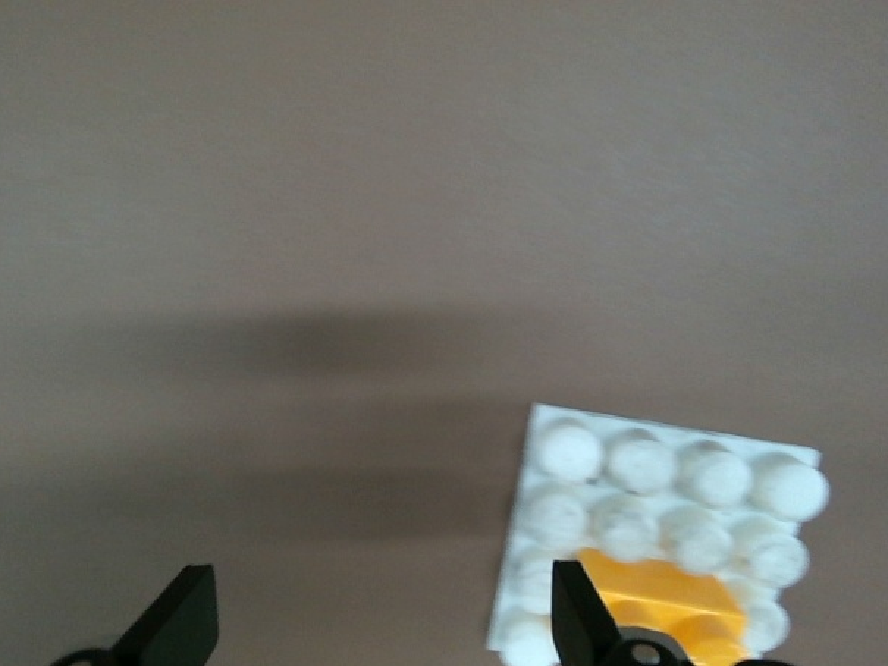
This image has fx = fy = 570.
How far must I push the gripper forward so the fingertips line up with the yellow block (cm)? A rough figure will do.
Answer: 8 centimeters
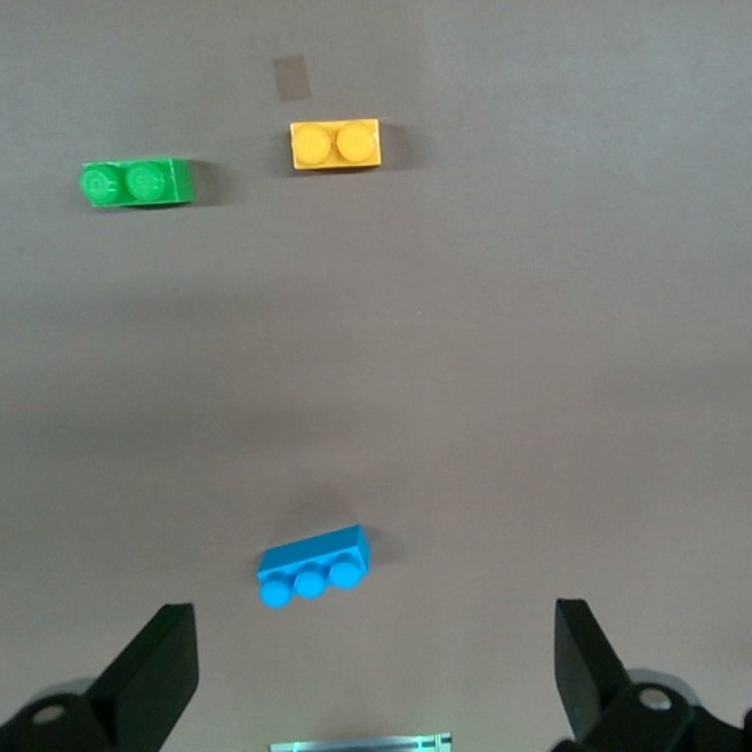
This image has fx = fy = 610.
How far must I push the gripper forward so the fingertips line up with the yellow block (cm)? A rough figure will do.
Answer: 27 centimeters
